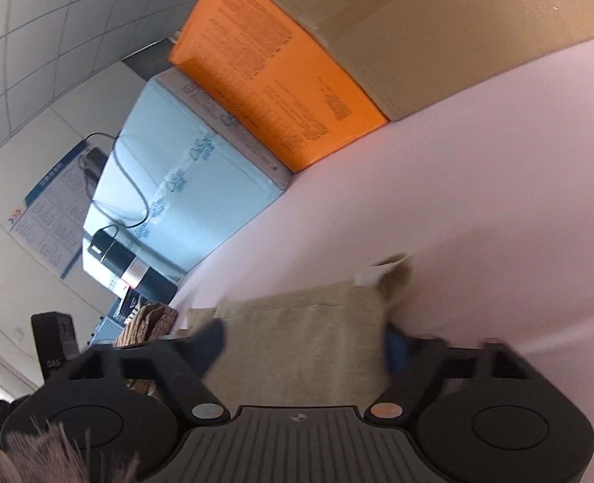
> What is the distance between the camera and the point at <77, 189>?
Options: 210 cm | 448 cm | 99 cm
210 cm
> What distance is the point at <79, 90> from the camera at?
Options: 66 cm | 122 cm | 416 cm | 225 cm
225 cm
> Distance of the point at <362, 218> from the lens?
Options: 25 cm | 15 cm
25 cm
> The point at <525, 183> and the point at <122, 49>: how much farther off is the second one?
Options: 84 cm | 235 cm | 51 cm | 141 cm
235 cm
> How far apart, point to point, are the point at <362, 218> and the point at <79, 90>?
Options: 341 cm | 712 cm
341 cm
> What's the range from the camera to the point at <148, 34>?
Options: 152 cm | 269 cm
269 cm
